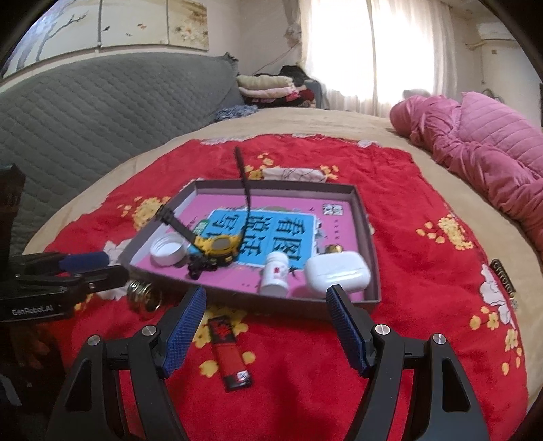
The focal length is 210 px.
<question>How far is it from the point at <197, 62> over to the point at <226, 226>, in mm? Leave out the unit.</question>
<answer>1447</answer>
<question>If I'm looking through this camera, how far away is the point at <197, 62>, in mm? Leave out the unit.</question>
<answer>1036</answer>
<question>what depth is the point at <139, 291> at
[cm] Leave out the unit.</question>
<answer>18.6</answer>
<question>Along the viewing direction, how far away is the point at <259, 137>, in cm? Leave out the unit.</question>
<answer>65.6</answer>
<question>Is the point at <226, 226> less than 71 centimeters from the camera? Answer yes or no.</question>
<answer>yes</answer>
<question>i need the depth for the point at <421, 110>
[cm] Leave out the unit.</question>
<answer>61.1</answer>
